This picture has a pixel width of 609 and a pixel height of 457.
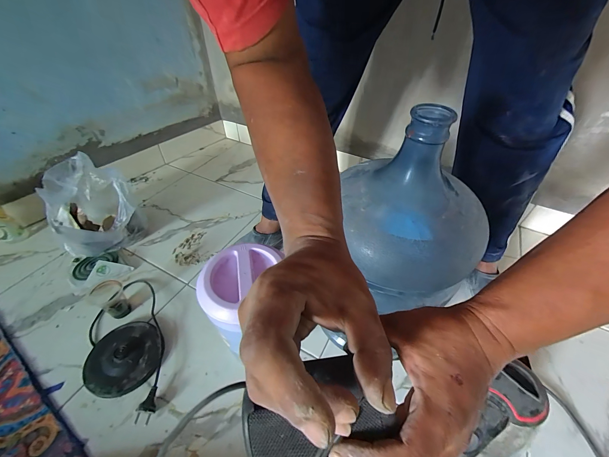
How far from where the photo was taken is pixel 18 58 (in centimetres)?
67.7

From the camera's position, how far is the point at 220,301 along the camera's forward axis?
1.316 ft

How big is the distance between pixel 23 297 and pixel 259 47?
940 mm

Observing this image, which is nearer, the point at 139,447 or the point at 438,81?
the point at 139,447

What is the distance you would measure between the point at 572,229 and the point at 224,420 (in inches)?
23.45

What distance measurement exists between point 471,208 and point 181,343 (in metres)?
0.64

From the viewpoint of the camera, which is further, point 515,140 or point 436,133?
point 515,140

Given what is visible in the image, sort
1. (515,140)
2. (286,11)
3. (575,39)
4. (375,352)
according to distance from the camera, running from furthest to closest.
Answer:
(515,140) → (575,39) → (286,11) → (375,352)

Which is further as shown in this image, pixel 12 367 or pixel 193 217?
pixel 193 217

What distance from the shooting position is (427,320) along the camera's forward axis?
20.7cm

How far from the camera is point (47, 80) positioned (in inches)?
30.47

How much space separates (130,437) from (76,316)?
353 mm

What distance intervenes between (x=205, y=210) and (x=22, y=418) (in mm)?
638

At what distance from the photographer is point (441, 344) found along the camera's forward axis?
0.19 m

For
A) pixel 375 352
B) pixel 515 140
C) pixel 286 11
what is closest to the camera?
pixel 375 352

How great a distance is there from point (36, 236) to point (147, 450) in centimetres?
80.6

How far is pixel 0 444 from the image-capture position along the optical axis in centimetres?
48.6

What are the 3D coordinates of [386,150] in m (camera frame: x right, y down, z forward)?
(0.296, -0.284, 0.959)

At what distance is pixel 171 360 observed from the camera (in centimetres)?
58.1

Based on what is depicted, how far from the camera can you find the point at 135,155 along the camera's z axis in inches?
40.01

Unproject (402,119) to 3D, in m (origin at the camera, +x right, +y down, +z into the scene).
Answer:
(0.316, -0.351, 0.856)

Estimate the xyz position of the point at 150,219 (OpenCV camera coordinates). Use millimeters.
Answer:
(-519, -31, 892)

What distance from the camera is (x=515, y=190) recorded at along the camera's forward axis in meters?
0.52
